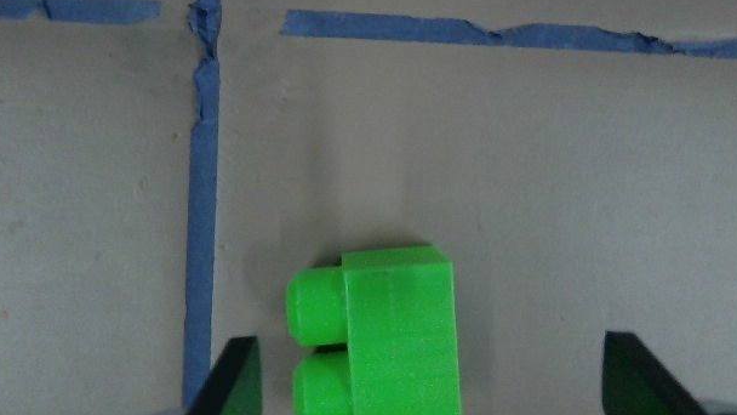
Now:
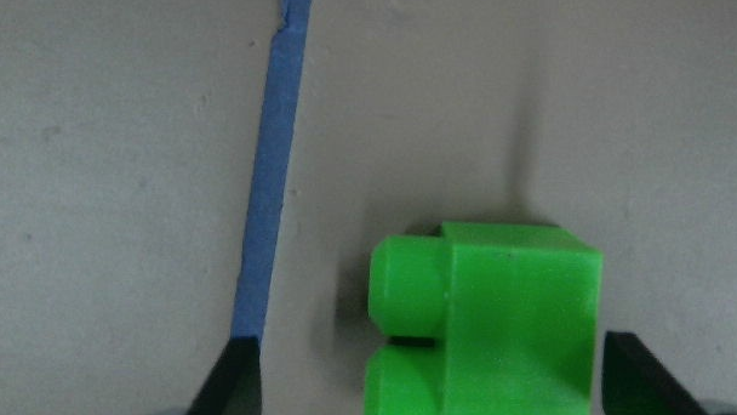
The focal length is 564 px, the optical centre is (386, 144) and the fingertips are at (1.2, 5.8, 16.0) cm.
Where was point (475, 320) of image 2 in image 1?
[366, 325]
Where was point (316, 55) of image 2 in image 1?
[228, 138]
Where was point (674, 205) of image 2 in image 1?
[513, 217]
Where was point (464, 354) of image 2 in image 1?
[362, 352]
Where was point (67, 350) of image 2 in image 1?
[47, 401]
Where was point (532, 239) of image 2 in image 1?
[400, 259]
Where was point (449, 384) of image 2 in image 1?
[353, 376]
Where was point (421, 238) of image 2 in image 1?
[322, 269]
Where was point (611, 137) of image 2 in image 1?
[460, 173]
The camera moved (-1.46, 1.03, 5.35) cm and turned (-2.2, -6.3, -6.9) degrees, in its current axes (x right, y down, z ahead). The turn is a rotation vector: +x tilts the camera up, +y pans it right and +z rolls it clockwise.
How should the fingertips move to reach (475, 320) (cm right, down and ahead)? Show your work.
Match in image 1: (366, 325)
Lens distortion: small
Corrected for the turn = (366, 325) rotated by (2.2, 6.3, 6.9) degrees = (408, 301)
Shift in x = 408 - 475 = -67 px
Pixels from centre = 408 - 386 = 22 px
Depth = (focal length * move right - pixels from centre * move ahead) / shift = (564 * (-1.46) - 22 * 5.35) / (-67) = (-823.44 - 117.7) / (-67) = -941.14 / (-67) = 14.0 cm
Right of the camera = (x - centre x) * depth / focal length = (475 - 386) * 14.0 / 564 = 2.2 cm
Down from the camera = (y - centre y) * depth / focal length = (320 - 144) * 14.0 / 564 = 4.4 cm
From the fingertips = (right, down, depth) - fingertips = (2.2, 4.4, 14.0) - (1.2, 5.8, 16.0) = (1.0, -1.4, -2.0) cm
Would closing now pinch that exact spot? maybe
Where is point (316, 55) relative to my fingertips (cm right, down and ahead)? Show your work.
Match in image 1: (228, 138)
Lens distortion: small
Corrected for the turn = (228, 138) rotated by (2.2, 6.3, 6.9) degrees = (296, 102)
Shift in y = 102 - 55 = 47 px
Pixels from centre = 102 - 144 = -42 px
Depth = (focal length * move down - pixels from centre * move ahead) / shift = (564 * 1.03 - (-42) * 5.35) / 47 = (580.92 - (-224.7)) / 47 = 805.62 / 47 = 17.1 cm
Right of the camera = (x - centre x) * depth / focal length = (316 - 386) * 17.1 / 564 = -2.1 cm
Down from the camera = (y - centre y) * depth / focal length = (55 - 144) * 17.1 / 564 = -2.7 cm
From the fingertips = (right, down, depth) - fingertips = (-2.1, -2.7, 17.1) - (1.2, 5.8, 16.0) = (-3.3, -8.5, 1.1) cm
Would closing now pinch that exact spot? no
